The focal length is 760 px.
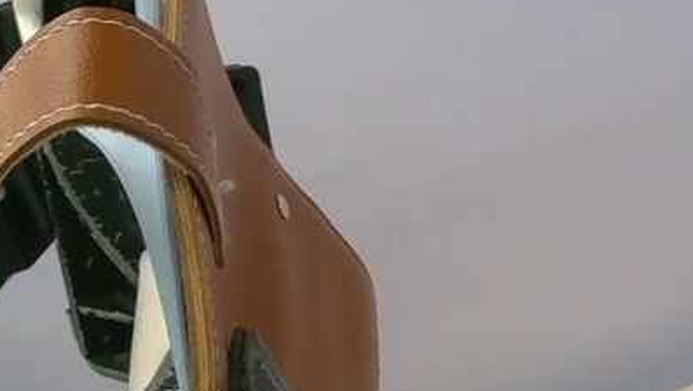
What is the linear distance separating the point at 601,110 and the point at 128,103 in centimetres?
68.4

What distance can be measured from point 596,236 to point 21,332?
567 mm

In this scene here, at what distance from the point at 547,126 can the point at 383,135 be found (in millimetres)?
151

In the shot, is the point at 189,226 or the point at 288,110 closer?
the point at 189,226

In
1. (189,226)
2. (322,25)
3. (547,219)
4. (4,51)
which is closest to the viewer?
(189,226)

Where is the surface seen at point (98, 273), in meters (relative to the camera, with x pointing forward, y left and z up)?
(0.267, 0.091, -0.028)

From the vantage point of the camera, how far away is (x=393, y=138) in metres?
0.71

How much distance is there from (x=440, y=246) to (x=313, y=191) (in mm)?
136

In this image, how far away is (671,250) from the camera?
0.77 m

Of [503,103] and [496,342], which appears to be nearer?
[503,103]

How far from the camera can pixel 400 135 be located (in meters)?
0.71

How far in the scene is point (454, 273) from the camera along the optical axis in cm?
74.8

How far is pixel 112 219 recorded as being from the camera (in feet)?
0.85

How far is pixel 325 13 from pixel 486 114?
0.17 meters

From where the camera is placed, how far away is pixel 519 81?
2.340 ft

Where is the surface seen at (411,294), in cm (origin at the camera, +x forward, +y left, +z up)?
(74.7, -6.1, -9.7)

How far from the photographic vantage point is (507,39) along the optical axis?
70.3 cm

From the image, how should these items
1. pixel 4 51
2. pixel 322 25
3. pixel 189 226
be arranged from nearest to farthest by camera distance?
pixel 189 226 → pixel 4 51 → pixel 322 25

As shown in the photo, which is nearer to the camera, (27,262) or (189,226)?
(189,226)

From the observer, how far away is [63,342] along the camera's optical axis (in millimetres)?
717

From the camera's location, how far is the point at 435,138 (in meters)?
0.71

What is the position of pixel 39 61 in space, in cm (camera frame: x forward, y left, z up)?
(10.5, 4.4, 1.9)

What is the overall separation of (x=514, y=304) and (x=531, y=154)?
5.84 inches
